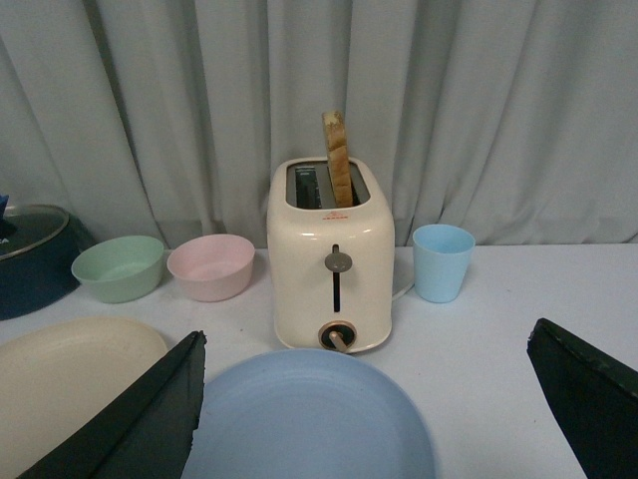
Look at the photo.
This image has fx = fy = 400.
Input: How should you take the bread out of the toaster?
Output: Grip the bread gently near its top and lift it straight up, without touching the toaster's metal slots.
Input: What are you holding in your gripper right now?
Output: Nothing
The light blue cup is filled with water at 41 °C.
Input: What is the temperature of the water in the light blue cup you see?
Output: The water in the light blue cup is at 41 °C.
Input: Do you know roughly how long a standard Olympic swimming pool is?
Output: About 50 metres
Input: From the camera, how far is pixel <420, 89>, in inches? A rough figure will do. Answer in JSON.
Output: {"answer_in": 20}
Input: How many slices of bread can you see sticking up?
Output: One
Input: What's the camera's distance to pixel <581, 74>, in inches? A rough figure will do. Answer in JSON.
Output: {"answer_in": 19}
